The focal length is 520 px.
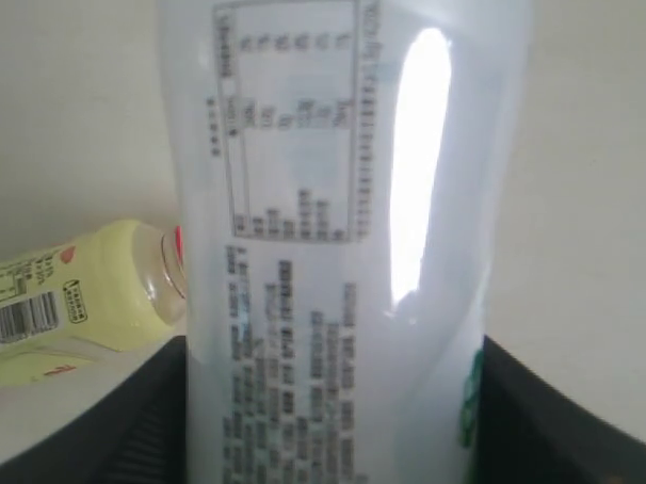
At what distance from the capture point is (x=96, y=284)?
244 millimetres

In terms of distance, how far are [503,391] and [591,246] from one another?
23.1cm

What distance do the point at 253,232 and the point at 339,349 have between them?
0.068 feet

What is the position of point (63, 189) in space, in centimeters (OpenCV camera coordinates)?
(-15.5, -3.2, 31.5)

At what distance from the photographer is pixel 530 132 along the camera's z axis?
29.6cm

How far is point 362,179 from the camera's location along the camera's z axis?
0.070m

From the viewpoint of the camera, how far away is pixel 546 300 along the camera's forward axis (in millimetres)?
290

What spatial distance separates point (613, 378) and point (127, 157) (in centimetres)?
29.9

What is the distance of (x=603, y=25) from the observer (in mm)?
297

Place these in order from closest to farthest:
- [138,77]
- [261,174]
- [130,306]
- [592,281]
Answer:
[261,174], [130,306], [592,281], [138,77]

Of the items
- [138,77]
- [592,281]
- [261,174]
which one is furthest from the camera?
[138,77]

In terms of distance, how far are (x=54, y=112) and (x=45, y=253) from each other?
107 millimetres

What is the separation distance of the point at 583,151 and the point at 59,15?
0.321 meters

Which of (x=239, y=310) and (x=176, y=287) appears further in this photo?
(x=176, y=287)

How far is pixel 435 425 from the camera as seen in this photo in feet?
0.274

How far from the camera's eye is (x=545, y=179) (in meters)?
0.294

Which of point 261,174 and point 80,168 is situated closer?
point 261,174

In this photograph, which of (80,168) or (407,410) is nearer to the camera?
(407,410)

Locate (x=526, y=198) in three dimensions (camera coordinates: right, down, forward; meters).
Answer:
(0.113, -0.024, 0.294)

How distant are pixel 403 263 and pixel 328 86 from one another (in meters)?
0.026

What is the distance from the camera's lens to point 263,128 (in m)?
0.070

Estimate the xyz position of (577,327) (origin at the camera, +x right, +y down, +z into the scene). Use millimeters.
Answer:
(137, 46, 288)

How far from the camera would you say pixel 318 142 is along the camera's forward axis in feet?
0.226
